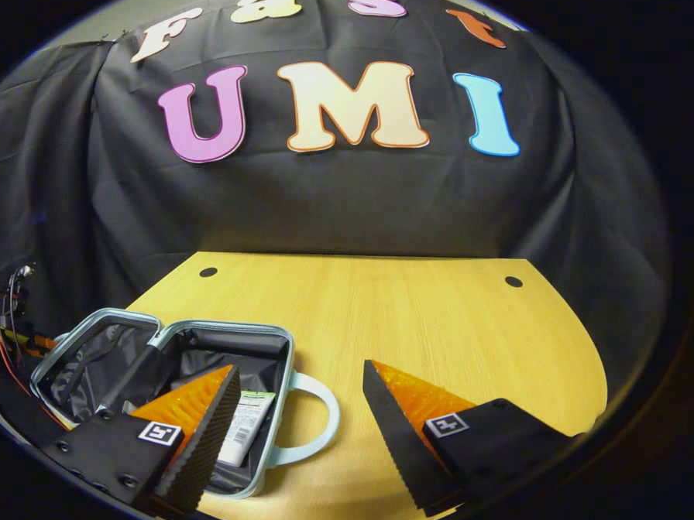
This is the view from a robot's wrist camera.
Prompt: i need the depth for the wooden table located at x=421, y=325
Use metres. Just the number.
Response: 0.472

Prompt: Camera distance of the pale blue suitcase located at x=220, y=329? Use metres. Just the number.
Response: 0.349

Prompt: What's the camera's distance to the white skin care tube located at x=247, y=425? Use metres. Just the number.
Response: 0.227

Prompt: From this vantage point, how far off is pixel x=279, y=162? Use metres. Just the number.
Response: 0.564

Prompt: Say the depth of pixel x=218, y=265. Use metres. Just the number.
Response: 0.652

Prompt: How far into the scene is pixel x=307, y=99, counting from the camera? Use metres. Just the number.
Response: 0.489

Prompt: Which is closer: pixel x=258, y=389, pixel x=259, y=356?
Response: pixel x=258, y=389

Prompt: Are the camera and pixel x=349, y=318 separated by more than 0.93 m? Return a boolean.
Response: False

